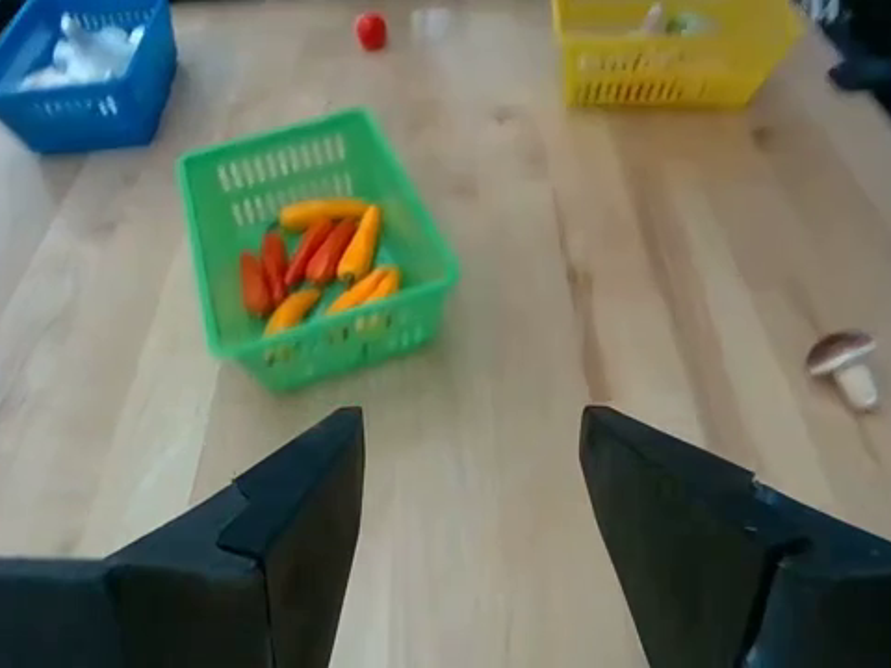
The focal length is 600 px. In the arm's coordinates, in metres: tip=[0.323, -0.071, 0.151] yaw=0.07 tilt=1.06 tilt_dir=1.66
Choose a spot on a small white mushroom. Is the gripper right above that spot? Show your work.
Small white mushroom: pixel (836, 355)
Where the gripper would land: (464, 657)
Gap right in the picture ≈ 0.174 m
Gap up in the picture ≈ 0.114 m
Picture right, in the arm's axes = (cos(yaw), sin(yaw)) = (cos(0.07), sin(0.07)) = (0.998, 0.070)
Picture up, in the arm's axes = (-sin(yaw), cos(yaw)) = (-0.070, 0.998)
Move = gap right × picture right + gap up × picture up = 0.174 × (0.998, 0.070) + 0.114 × (-0.070, 0.998) = (0.166, 0.126) m
Goal = tip + move = (0.323, -0.071) + (0.166, 0.126) = (0.489, 0.055) m
Distance to move = √(0.166² + 0.126²) = 0.208 m
Lined up (within 0.02 m)? 0.208 ≥ 0.02, so no
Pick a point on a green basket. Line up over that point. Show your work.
Green basket: pixel (322, 158)
Where the gripper would land: (464, 657)
Gap right in the picture ≈ -0.073 m
Gap up in the picture ≈ 0.261 m
Picture right, in the arm's axes = (cos(yaw), sin(yaw)) = (cos(0.07), sin(0.07)) = (0.998, 0.070)
Picture up, in the arm's axes = (-sin(yaw), cos(yaw)) = (-0.070, 0.998)
Move = gap right × picture right + gap up × picture up = -0.073 × (0.998, 0.070) + 0.261 × (-0.070, 0.998) = (-0.091, 0.255) m
Goal = tip + move = (0.323, -0.071) + (-0.091, 0.255) = (0.232, 0.184) m
Distance to move = √((-0.091)² + 0.255²) = 0.271 m
Lined up before the move (within 0.02 m)? 0.271 ≥ 0.02, so no
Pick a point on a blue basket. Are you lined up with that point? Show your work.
Blue basket: pixel (73, 119)
Where the gripper would land: (464, 657)
Gap right in the picture ≈ -0.256 m
Gap up in the picture ≈ 0.332 m
Picture right, in the arm's axes = (cos(yaw), sin(yaw)) = (cos(0.07), sin(0.07)) = (0.998, 0.070)
Picture up, in the arm's axes = (-sin(yaw), cos(yaw)) = (-0.070, 0.998)
Move = gap right × picture right + gap up × picture up = -0.256 × (0.998, 0.070) + 0.332 × (-0.070, 0.998) = (-0.279, 0.313) m
Goal = tip + move = (0.323, -0.071) + (-0.279, 0.313) = (0.044, 0.242) m
Distance to move = √((-0.279)² + 0.313²) = 0.419 m
Lined up (within 0.02 m)? 0.419 ≥ 0.02, so no
